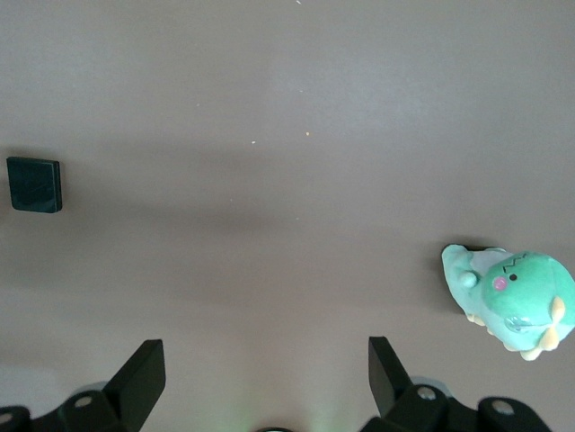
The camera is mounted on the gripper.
In this image, the depth of point (107, 109) is roughly 0.523 meters.
Of point (210, 53) and point (517, 387), the more remote from the camera is point (517, 387).
The 3D distance between point (178, 179) and point (107, 109) comes to 0.147 meters.
The estimated distance from point (171, 374) to point (517, 387) is 0.648 meters.
Point (178, 179) is at a depth of 0.550 meters.
Of point (171, 374) and point (545, 155), nearest the camera position is point (545, 155).
